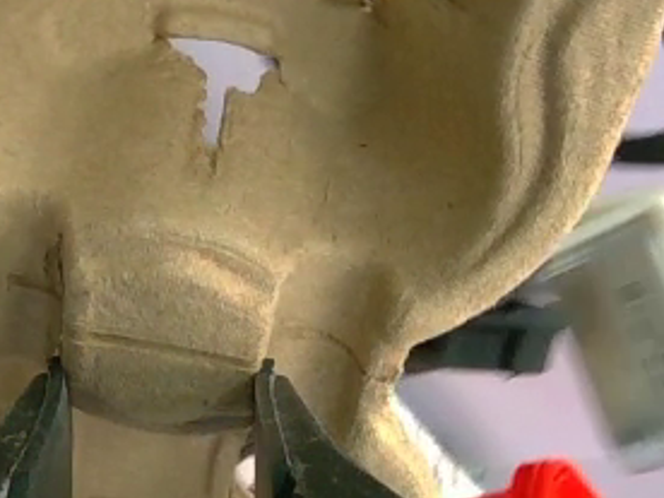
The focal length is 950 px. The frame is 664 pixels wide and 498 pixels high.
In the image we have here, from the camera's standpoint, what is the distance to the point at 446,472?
898mm

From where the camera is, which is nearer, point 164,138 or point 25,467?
point 25,467

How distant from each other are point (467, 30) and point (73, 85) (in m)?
0.057

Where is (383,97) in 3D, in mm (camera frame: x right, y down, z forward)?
(7, -22, 142)

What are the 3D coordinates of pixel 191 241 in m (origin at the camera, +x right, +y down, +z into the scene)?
(-0.020, -0.001, 0.132)

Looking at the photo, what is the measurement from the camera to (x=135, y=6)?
0.139m

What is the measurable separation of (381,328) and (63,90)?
5.8 cm

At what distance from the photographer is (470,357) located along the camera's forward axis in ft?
0.709

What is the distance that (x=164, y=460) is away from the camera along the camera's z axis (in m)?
0.150

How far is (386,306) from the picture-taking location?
0.137 m

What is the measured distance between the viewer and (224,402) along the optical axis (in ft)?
0.464

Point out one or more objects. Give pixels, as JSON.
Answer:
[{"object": "pulp carrier", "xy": [246, 56]}]

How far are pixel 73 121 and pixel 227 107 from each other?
2.3 centimetres

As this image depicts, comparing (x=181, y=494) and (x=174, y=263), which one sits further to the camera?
(x=181, y=494)

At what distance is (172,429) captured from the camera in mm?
145

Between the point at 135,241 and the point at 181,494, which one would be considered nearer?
the point at 135,241

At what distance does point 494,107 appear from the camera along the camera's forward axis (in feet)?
0.412

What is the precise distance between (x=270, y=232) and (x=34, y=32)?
45 mm
